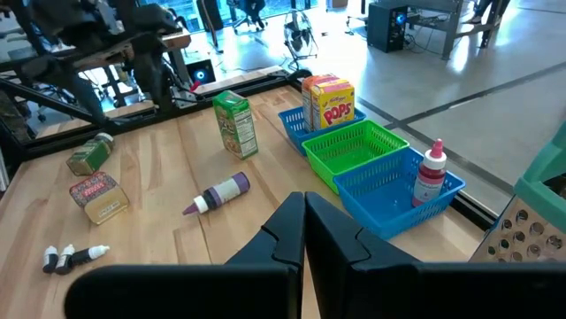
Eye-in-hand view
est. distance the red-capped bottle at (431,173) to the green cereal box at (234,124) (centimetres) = 34.0
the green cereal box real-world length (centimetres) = 13.9
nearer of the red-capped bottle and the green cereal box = red-capped bottle
